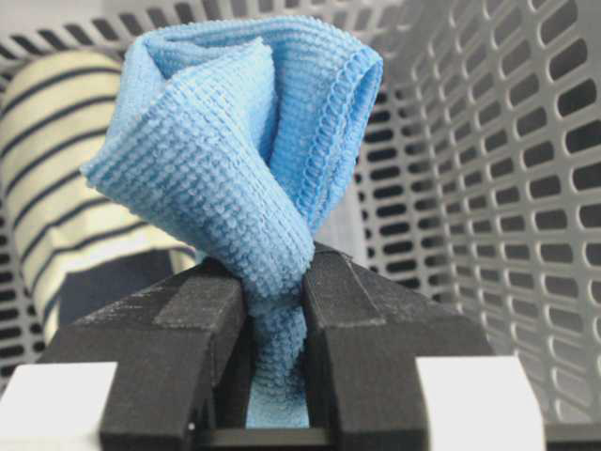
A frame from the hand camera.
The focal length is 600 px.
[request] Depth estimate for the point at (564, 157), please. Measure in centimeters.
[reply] roughly 25.6 cm
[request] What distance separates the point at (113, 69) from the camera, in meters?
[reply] roughly 0.356 m
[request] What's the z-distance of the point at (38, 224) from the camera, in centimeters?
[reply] roughly 31.9 cm
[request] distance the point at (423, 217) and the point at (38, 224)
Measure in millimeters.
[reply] roughly 252 mm
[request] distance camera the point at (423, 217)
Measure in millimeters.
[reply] roughly 424 mm
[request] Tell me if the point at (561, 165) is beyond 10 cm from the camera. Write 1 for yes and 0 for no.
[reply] 1
